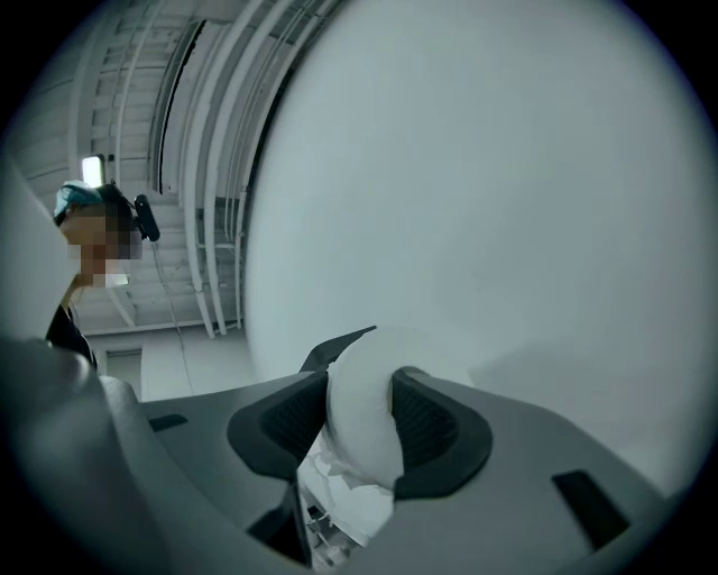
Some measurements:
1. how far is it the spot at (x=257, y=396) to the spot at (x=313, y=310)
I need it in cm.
About 33.6 centimetres.
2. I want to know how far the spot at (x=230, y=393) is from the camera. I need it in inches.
About 2.3 inches.
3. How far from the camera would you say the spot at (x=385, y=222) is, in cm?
About 22.2 centimetres.
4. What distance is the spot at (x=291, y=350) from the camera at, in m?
About 0.552 metres.
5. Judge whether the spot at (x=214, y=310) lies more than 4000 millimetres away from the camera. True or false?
False.
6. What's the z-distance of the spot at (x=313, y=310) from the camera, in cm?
About 39.2 centimetres.
